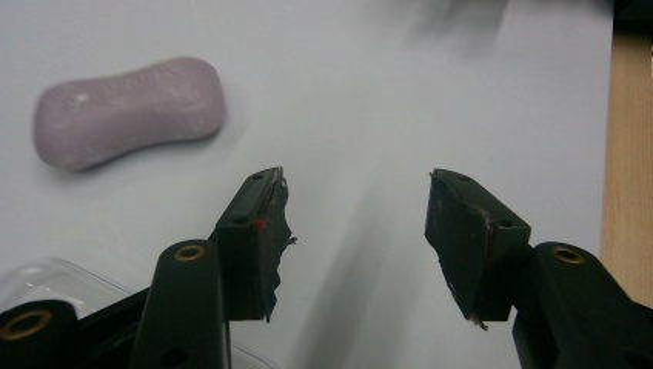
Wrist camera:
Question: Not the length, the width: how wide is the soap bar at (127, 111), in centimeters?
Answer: I'd put it at 4 cm.

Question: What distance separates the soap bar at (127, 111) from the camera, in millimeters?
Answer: Approximately 163 mm.

